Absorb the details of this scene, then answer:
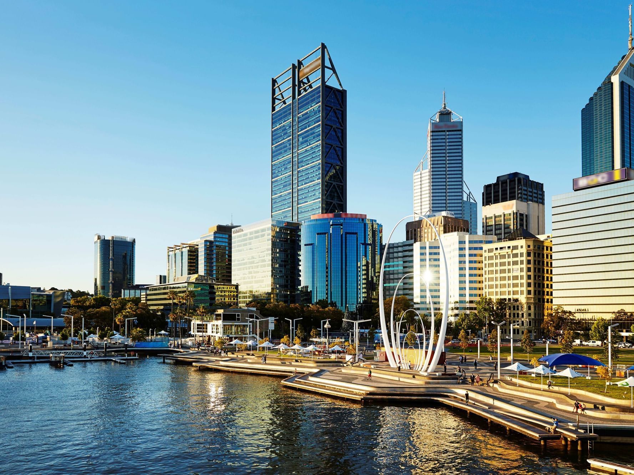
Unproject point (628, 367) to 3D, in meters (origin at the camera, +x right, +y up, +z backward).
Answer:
(42.17, -17.63, -74.31)

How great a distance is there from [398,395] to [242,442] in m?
27.4

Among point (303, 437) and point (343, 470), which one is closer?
point (343, 470)

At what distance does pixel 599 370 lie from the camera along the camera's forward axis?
6931 cm

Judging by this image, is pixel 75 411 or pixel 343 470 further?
pixel 75 411

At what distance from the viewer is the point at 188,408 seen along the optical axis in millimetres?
70938

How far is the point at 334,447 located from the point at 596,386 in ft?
113

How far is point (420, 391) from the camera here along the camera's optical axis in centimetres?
7362

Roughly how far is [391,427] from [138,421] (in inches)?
1142

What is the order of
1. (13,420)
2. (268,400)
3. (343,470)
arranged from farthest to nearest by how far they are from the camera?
(268,400) → (13,420) → (343,470)

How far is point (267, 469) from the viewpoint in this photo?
44469 mm

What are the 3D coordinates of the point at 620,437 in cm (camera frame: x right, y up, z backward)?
(2660, -1757, -4809)

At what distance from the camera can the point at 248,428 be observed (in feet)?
193

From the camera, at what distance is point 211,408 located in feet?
231

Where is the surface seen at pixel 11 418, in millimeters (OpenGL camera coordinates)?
(-35851, -21318, -64438)

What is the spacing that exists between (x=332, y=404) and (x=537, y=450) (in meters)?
30.2

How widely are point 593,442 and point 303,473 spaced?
25.5 meters

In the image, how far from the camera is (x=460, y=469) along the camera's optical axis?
44.0 metres

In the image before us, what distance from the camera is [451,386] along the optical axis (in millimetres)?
75062

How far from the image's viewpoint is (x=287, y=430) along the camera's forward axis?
57.7 m

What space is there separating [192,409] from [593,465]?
46.3 meters

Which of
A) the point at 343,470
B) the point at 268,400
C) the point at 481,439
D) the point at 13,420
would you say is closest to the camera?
the point at 343,470

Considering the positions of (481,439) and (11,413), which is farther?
(11,413)
